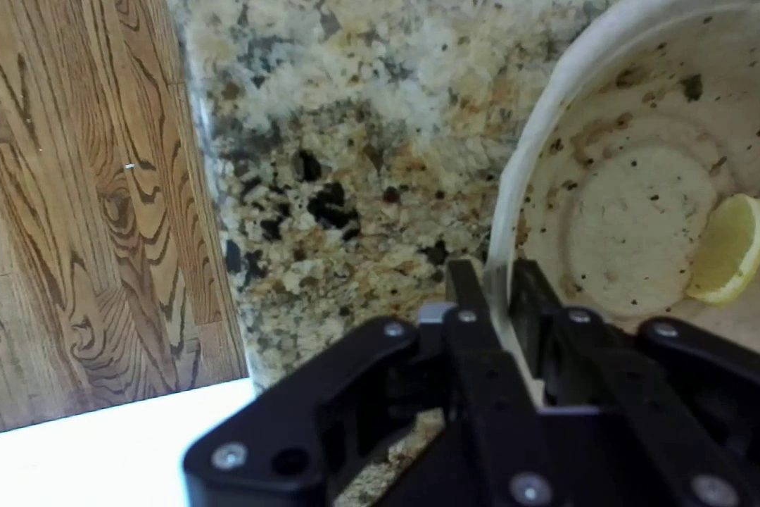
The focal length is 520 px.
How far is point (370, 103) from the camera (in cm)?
20.8
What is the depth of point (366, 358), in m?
0.11
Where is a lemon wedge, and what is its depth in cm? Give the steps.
Position in the image: (731, 251)
Edges: (709, 303), (751, 197)
Size in pixels = sqrt((751 - 709)^2 + (303 - 197)^2) = 114 px
Real size ≈ 5.3 cm
Distance from the camera = focal length * real size / size in pixels = 520 * 5.3 / 114 = 24.2 cm
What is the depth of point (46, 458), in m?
1.01
